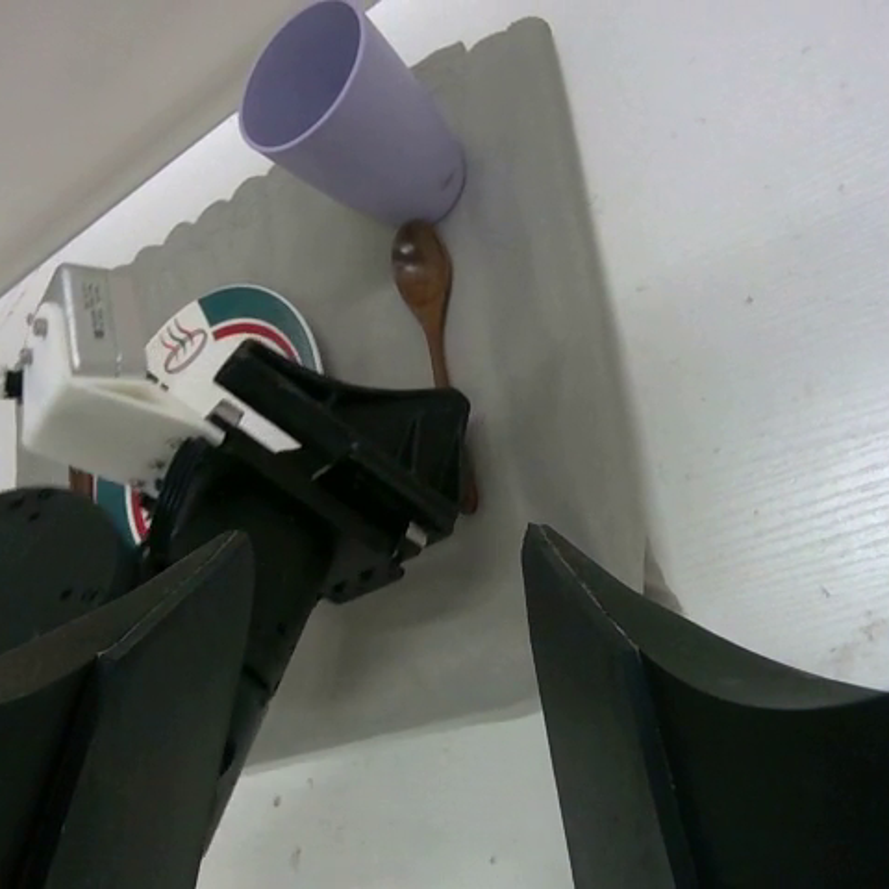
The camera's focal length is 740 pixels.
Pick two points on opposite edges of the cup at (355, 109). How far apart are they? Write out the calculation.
Actual size ≈ 11.6 cm
Opposite edges: (263, 51), (463, 178)
Size in the image = √((463 - 263)² + (178 - 51)²) = 237 px
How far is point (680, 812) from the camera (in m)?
0.06
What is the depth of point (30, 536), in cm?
16.7
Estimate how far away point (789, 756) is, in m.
0.05
